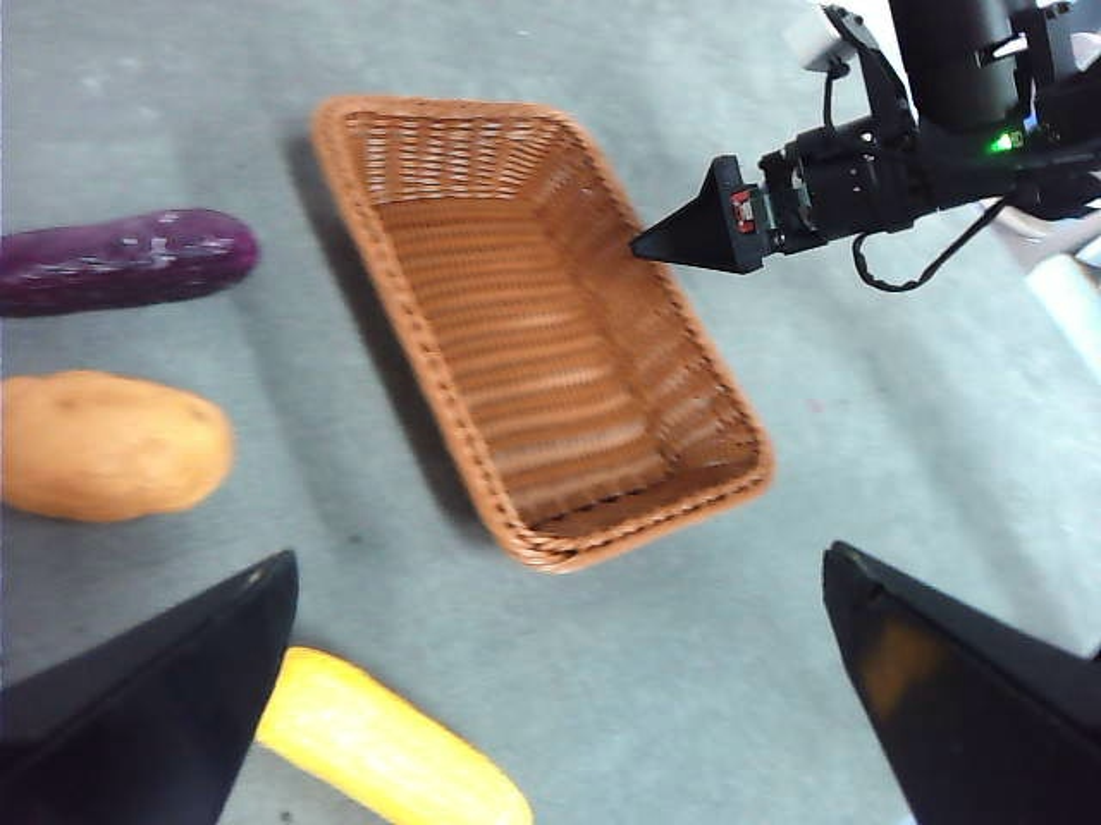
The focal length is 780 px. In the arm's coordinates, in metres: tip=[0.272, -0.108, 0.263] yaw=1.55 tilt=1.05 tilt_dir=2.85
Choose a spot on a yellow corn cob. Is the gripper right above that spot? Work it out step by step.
Yellow corn cob: at (334, 722)
Going straight down, the gripper lands at: (304, 813)
Gap right in the picture ≈ -0.001 m
Gap up in the picture ≈ 0.026 m
Picture right, in the arm's axes = (cos(yaw), sin(yaw)) = (cos(1.55), sin(1.55)) = (0.021, 1.000)
Picture up, in the arm's axes = (-sin(yaw), cos(yaw)) = (-1.000, 0.021)
Move = gap right × picture right + gap up × picture up = -0.001 × (0.021, 1.000) + 0.026 × (-1.000, 0.021) = (-0.026, 0.000) m
Goal = tip + move = (0.272, -0.108) + (-0.026, 0.000) = (0.246, -0.108) m
Distance to move = √((-0.026)² + 0.000²) = 0.026 m
Lined up (within 0.02 m)? 0.026 ≥ 0.02, so no
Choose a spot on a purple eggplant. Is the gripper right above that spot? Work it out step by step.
Purple eggplant: at (162, 256)
Going straight down, the gripper lands at: (304, 813)
Gap right in the picture ≈ -0.117 m
Gap up in the picture ≈ 0.229 m
Picture right, in the arm's axes = (cos(yaw), sin(yaw)) = (cos(1.55), sin(1.55)) = (0.021, 1.000)
Picture up, in the arm's axes = (-sin(yaw), cos(yaw)) = (-1.000, 0.021)
Move = gap right × picture right + gap up × picture up = -0.117 × (0.021, 1.000) + 0.229 × (-1.000, 0.021) = (-0.231, -0.112) m
Goal = tip + move = (0.272, -0.108) + (-0.231, -0.112) = (0.041, -0.220) m
Distance to move = √((-0.231)² + (-0.112)²) = 0.257 m
Lined up (within 0.02 m)? 0.257 ≥ 0.02, so no
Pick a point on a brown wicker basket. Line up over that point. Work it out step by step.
Brown wicker basket: at (597, 425)
Going straight down, the gripper lands at: (304, 813)
Gap right in the picture ≈ 0.136 m
Gap up in the picture ≈ 0.226 m
Picture right, in the arm's axes = (cos(yaw), sin(yaw)) = (cos(1.55), sin(1.55)) = (0.021, 1.000)
Picture up, in the arm's axes = (-sin(yaw), cos(yaw)) = (-1.000, 0.021)
Move = gap right × picture right + gap up × picture up = 0.136 × (0.021, 1.000) + 0.226 × (-1.000, 0.021) = (-0.223, 0.141) m
Goal = tip + move = (0.272, -0.108) + (-0.223, 0.141) = (0.049, 0.033) m
Distance to move = √((-0.223)² + 0.141²) = 0.264 m
Lined up already (within 0.02 m)? 0.264 ≥ 0.02, so no
